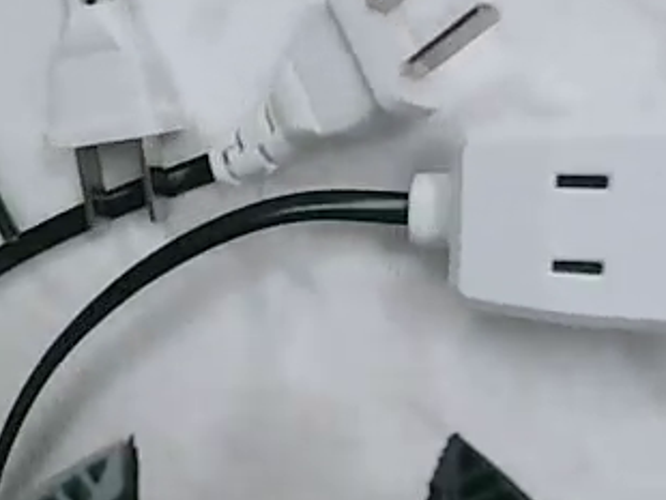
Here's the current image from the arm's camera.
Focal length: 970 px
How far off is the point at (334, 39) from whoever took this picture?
151 millimetres

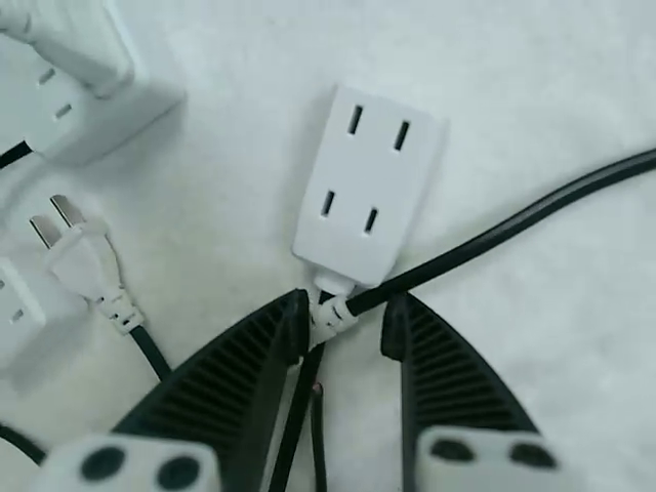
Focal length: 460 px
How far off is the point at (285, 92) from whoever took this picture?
147 millimetres

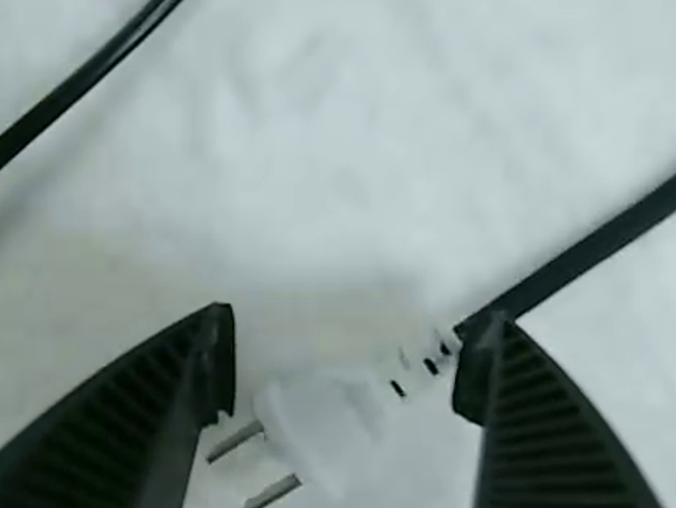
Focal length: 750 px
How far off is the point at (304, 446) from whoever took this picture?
156 millimetres

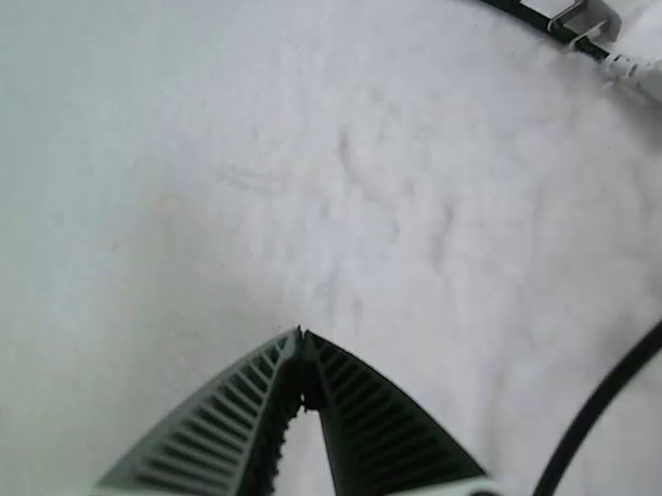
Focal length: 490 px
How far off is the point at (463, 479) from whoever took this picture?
83 millimetres

